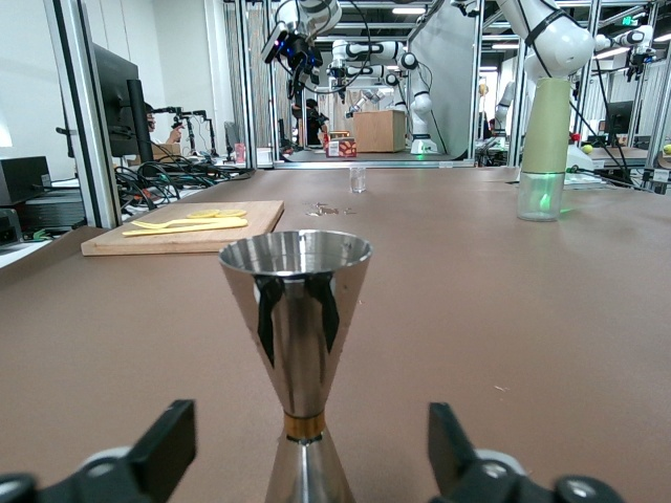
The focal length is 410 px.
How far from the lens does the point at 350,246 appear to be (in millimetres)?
162

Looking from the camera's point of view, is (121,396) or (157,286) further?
(157,286)

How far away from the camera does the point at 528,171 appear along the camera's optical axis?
70.2cm

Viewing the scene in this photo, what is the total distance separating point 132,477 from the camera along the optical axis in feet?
0.337

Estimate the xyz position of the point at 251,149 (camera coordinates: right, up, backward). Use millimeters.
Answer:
(-386, 468, -1776)

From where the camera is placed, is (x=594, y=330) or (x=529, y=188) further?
(x=529, y=188)

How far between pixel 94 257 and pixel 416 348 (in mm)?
458

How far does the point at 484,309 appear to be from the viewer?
1.161ft

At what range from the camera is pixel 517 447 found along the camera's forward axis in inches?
7.77

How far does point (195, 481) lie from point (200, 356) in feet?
0.377

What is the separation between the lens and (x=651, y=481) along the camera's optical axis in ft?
0.581

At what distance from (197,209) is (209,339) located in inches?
20.55

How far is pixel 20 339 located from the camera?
1.038 ft

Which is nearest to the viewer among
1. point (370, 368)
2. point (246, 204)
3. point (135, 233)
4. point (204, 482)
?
point (204, 482)

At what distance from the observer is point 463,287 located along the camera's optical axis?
0.408 m

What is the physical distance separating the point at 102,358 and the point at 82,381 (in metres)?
0.028

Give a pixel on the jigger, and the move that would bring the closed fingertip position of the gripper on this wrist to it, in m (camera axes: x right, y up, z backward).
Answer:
[296, 315], offset (-0.003, 0.043, 0.036)

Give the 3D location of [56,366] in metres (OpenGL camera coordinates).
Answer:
(-0.194, -0.076, -0.276)
